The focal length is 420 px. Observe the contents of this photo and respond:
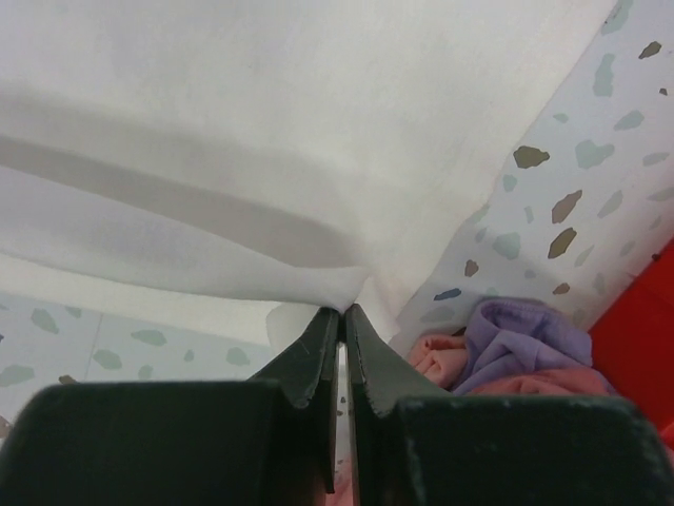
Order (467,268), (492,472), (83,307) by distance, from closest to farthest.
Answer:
(492,472), (83,307), (467,268)

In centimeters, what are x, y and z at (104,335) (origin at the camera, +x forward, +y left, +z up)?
(20.9, 12.2, -3.9)

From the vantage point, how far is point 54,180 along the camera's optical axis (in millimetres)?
167

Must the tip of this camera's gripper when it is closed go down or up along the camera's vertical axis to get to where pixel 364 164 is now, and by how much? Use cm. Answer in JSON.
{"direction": "up", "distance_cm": 6.1}

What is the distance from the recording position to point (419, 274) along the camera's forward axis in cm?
22.6

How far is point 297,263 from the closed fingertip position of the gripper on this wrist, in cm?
6.5

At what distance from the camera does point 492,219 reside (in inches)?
8.52

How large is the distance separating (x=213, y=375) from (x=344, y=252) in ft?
0.347

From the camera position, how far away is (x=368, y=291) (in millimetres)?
218

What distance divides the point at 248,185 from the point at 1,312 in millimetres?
132

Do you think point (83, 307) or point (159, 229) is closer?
point (159, 229)

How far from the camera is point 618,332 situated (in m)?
0.255

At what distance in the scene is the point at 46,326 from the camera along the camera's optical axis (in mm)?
200

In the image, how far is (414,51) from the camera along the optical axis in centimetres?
16.7

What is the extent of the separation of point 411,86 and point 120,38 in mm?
112

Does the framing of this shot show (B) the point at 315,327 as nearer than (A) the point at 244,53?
Yes

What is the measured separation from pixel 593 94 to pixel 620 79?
1.4 centimetres

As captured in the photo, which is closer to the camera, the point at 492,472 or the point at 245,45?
the point at 492,472

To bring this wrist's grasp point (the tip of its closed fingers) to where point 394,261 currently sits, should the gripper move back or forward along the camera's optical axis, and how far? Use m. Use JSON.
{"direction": "forward", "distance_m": 0.069}

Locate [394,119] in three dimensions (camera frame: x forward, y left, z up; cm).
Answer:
(18.0, -2.1, 6.1)

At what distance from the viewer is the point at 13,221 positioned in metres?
0.160

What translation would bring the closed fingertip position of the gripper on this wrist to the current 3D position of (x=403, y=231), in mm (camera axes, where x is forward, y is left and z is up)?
(61, -31, 32)

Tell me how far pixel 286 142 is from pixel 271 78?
1.03 inches

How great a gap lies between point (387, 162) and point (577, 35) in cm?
9.7

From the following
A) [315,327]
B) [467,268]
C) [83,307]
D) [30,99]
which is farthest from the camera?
[467,268]

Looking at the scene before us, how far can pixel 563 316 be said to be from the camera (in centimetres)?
23.9

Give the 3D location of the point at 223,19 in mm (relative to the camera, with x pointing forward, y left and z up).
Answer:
(150, 44, 88)
